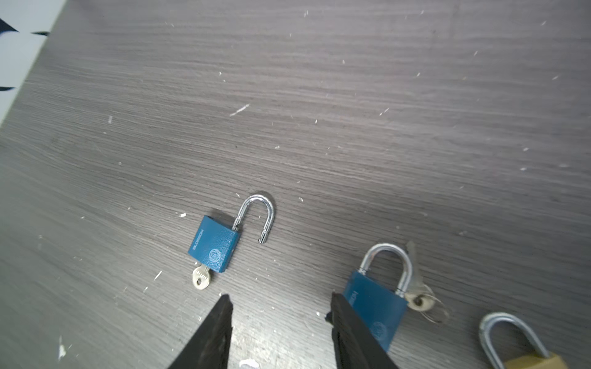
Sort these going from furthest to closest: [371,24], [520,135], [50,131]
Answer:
[50,131] → [371,24] → [520,135]

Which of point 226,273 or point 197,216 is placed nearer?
point 226,273

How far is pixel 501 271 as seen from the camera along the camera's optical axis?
0.136m

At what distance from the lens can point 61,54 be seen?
34.2cm

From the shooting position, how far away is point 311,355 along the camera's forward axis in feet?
0.500

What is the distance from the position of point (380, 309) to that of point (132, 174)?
274 millimetres

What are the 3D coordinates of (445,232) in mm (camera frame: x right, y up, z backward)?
(118, -31, -149)

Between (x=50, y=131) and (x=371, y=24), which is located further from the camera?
(x=50, y=131)

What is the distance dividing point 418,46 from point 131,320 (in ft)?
1.177

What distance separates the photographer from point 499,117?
157 mm

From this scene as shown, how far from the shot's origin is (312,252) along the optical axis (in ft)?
0.554

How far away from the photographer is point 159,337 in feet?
0.611

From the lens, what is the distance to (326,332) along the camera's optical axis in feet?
0.503

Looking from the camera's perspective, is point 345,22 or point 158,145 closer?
point 345,22

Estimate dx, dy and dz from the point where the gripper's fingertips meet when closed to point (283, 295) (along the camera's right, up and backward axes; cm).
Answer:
(0.2, -3.1, -7.3)

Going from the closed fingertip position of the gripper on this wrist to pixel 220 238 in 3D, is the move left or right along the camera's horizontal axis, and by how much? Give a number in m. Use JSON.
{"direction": "left", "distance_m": 0.052}

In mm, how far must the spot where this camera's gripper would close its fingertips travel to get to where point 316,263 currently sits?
78

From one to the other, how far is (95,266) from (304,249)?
0.751 ft

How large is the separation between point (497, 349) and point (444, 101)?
6.50 inches

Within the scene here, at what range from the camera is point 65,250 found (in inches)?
9.47

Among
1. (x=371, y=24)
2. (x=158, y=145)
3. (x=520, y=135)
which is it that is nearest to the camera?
(x=520, y=135)

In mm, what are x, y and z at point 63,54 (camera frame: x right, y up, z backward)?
(-360, 206, -341)

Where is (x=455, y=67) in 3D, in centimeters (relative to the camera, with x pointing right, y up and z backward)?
(14.6, 9.4, -17.4)

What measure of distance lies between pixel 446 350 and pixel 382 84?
19.4 cm

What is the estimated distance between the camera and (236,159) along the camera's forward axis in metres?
0.208

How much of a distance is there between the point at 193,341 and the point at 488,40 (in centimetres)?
28.1

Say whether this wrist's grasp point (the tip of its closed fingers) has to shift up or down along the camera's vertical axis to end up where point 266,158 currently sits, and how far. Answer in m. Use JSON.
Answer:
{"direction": "up", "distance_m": 0.076}
